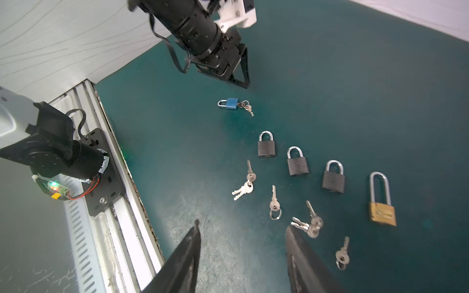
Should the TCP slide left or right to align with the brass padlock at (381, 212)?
Right.
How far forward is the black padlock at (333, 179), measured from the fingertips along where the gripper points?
15.1cm.
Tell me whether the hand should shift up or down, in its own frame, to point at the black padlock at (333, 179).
Down.
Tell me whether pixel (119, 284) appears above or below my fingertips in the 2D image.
Below.
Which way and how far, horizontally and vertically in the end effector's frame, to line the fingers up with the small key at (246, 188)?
0.9cm to the right, then 11.6cm down.
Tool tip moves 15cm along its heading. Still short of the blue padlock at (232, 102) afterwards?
Yes.
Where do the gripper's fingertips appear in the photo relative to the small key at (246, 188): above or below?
Below.
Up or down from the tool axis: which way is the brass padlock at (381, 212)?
Down.
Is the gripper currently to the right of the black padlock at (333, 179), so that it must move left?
No.
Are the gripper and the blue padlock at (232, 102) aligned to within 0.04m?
Yes.
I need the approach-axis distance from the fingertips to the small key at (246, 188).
16.6cm.
